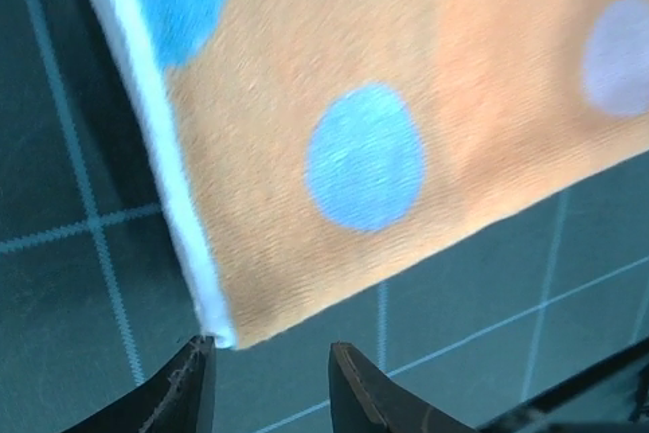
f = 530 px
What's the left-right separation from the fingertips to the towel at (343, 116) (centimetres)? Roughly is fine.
2 cm right
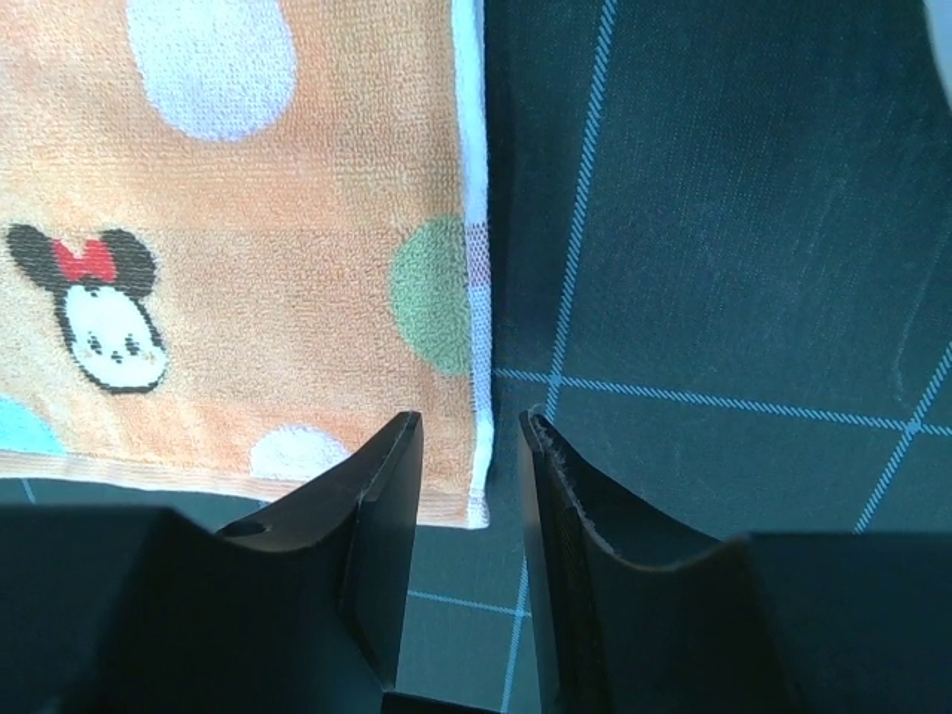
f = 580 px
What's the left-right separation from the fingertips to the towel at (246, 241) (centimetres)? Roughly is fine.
7 cm left
